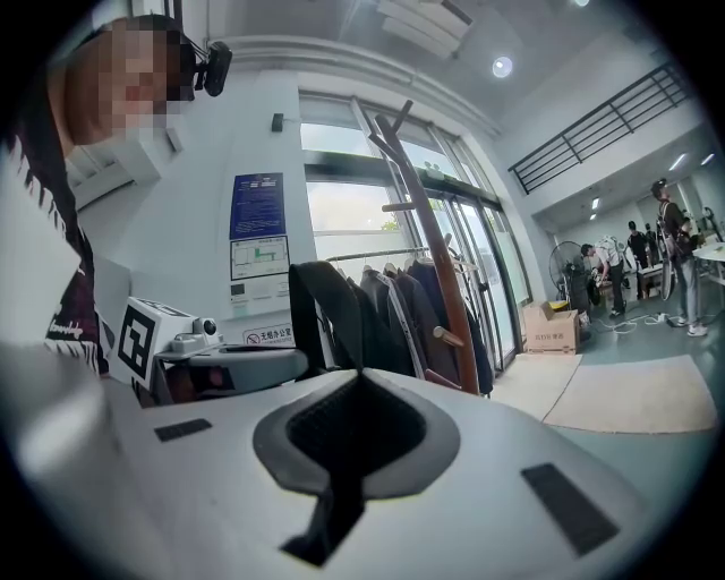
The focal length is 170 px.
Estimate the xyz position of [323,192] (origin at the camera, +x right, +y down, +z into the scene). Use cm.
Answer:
(-34.7, -84.6, 137.7)

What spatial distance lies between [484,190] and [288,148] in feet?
10.430

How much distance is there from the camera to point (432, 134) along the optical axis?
2.620m

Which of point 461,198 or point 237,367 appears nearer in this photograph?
point 237,367

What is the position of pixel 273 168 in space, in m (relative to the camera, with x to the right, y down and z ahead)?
(-0.557, -0.748, 0.870)

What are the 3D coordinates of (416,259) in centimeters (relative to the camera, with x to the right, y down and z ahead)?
(31.9, -16.5, 98.4)

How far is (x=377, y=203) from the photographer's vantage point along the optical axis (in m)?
1.584

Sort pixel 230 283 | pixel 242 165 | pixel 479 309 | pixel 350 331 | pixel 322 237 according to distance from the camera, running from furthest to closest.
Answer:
pixel 479 309, pixel 322 237, pixel 242 165, pixel 230 283, pixel 350 331

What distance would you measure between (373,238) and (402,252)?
1.650ft

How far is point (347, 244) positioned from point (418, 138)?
9.209 feet

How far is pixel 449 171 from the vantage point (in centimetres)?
239.6

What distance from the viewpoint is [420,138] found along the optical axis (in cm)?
245.0

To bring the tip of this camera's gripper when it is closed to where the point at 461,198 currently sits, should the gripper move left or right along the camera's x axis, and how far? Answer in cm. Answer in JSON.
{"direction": "right", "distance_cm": 143.7}

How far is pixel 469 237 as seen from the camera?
1914 mm

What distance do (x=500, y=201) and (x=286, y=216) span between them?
385.9 cm

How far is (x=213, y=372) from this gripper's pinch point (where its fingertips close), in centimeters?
12.5

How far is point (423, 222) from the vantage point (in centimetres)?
30.7

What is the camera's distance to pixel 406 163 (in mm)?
319

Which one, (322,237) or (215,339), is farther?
(322,237)

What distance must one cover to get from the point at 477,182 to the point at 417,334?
147.73 inches

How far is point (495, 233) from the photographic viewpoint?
227.6cm

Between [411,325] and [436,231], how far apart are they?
44.3 cm

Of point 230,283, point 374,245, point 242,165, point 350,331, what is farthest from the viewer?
point 374,245

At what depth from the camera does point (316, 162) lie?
1.271 m

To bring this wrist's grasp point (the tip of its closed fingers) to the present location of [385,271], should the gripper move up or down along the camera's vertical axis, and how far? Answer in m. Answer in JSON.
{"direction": "up", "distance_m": 0.146}

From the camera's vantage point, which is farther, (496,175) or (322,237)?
(496,175)

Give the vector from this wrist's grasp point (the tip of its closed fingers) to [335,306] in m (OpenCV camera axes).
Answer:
(-0.010, -0.041, 0.001)
